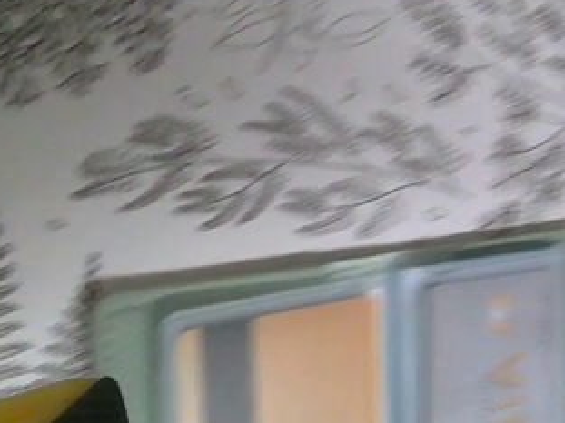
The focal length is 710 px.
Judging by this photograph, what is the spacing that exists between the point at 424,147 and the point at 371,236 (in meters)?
0.03

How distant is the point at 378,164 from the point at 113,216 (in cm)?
7.1

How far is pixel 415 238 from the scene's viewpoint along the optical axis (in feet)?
0.65

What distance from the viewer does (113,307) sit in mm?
159

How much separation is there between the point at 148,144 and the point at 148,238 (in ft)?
0.07

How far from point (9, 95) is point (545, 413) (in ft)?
0.57

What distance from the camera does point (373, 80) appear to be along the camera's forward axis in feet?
0.61

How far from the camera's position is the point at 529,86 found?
8.50 inches

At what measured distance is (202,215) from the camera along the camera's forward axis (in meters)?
0.17

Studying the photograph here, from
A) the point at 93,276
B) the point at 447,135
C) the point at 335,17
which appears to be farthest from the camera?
the point at 447,135

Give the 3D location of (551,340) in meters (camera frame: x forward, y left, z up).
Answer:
(0.213, -0.083, -0.040)

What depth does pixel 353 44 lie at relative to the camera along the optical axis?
0.18 m

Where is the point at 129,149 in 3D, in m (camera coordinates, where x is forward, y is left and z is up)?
(0.158, 0.033, 0.014)

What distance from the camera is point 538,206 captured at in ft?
0.73

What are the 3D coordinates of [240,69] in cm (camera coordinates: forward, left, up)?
(16.9, 1.0, 3.4)

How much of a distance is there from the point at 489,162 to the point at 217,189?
0.09 m

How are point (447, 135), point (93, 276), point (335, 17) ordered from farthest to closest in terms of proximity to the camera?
point (447, 135)
point (335, 17)
point (93, 276)

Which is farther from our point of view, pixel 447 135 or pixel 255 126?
pixel 447 135

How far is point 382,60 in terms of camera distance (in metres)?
0.19

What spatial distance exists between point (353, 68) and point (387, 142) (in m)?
0.02

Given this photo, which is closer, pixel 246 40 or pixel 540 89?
pixel 246 40

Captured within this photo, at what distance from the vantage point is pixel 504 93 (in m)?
0.21
